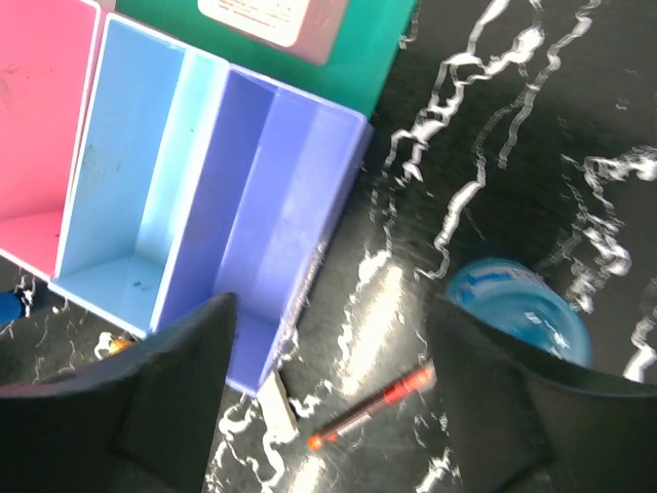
Q: Is the fingertip distance to the red pen shorter than 6.8 centimeters?
A) No B) Yes
A: A) No
Q: What distance is the end blue bin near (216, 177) from the robot's fingertips?
A) 3 centimeters B) 6 centimeters C) 25 centimeters D) 13 centimeters
A: D) 13 centimeters
